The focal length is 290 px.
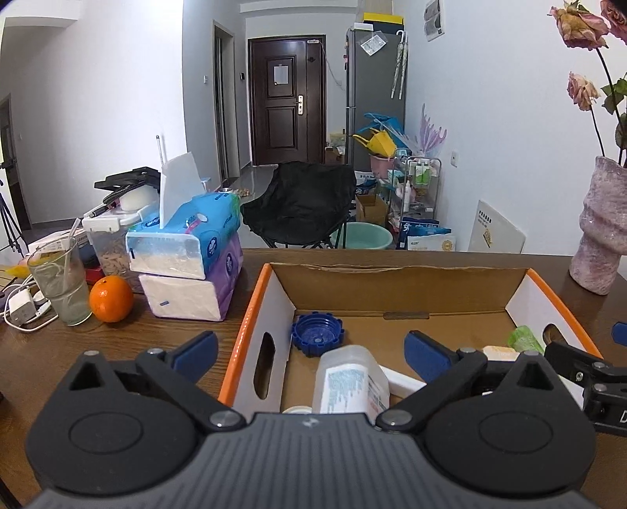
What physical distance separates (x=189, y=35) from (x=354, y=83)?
5.366ft

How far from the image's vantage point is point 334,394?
0.18m

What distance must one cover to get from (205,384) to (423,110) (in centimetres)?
240.0

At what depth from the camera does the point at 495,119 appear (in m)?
1.06

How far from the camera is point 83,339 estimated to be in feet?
0.94

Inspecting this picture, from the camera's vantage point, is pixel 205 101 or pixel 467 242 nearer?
pixel 467 242

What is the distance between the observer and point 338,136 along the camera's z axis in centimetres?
402.8

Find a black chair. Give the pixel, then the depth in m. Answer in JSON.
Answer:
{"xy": [302, 204], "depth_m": 1.593}

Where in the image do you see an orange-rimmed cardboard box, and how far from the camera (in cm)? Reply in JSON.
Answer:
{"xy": [396, 290], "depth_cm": 32.4}

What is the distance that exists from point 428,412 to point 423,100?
2471mm

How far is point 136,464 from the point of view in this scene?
0.04 metres

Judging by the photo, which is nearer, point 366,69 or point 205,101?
point 366,69

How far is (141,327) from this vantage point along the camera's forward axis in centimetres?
31.8

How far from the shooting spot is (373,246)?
72.63 inches

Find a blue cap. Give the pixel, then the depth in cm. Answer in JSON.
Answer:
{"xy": [316, 329], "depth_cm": 29.8}

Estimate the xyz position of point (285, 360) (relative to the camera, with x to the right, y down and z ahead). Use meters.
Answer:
(-0.026, 0.096, 0.272)

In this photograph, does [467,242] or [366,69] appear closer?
[467,242]

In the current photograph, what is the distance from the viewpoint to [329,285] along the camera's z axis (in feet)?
1.06

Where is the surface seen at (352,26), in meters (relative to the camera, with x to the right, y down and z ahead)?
(0.383, -2.218, 2.092)

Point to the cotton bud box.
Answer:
(349, 384)

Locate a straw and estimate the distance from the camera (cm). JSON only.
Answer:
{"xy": [67, 260], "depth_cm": 29.5}

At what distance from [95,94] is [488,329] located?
3.35m
